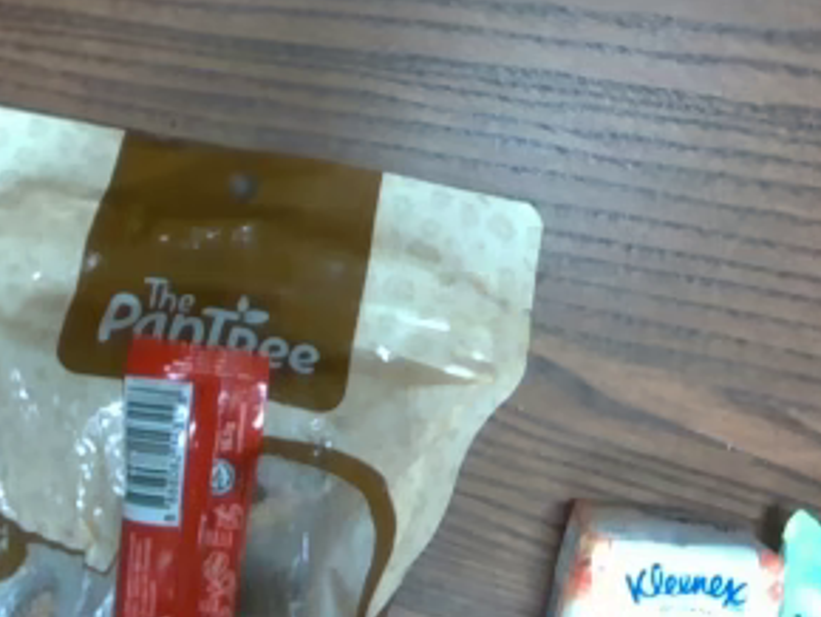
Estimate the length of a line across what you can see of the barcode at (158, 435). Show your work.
True size ≈ 3.3 cm
Opposite edges: (158, 380), (158, 525)
Size in the image = 525 − 380 = 145 px
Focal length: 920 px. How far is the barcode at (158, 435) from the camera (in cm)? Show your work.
Depth = focal length × true size ÷ size in the image = 920 × 3.3 ÷ 145 = 20.9 cm
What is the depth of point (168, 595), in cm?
20.9
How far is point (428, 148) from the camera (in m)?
0.25
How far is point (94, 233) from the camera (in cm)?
22.8
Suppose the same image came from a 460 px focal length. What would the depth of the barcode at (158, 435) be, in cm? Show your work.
Depth = focal length × true size ÷ size in the image = 460 × 3.3 ÷ 145 = 10.5 cm
